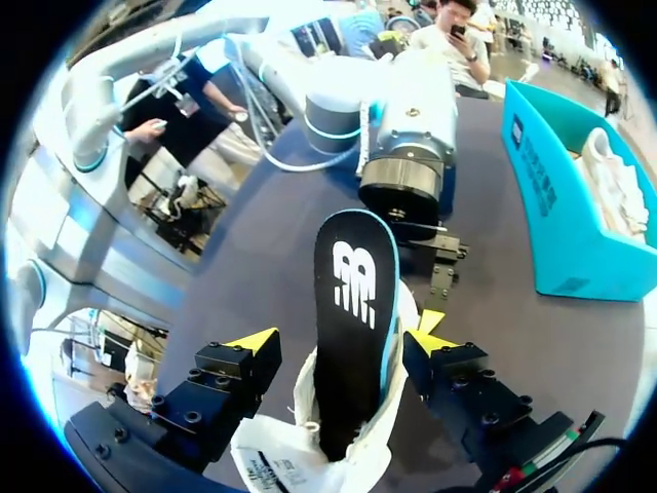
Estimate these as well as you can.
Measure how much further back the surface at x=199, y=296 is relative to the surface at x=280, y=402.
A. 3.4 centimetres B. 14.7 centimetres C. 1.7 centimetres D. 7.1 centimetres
B.
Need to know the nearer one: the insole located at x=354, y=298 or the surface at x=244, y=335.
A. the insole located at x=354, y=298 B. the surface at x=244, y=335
A.
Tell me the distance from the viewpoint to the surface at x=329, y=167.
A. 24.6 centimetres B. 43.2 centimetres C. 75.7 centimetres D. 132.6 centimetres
B.
